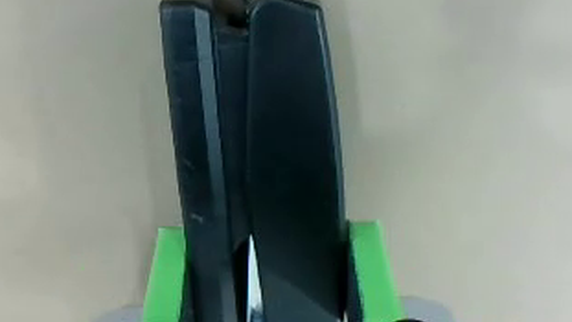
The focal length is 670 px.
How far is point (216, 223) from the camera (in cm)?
13.1
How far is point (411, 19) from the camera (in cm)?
15.6
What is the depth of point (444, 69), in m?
0.159
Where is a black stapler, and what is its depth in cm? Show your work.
Pixel: (258, 175)
Opposite edges: (183, 218), (342, 199)
Apparent span = sqrt((342 - 183)**2 + (218 - 199)**2) = 160 px
Physical span ~ 3.2 cm
Depth = focal length * physical span / apparent span = 670 * 3.2 / 160 = 13.4 cm
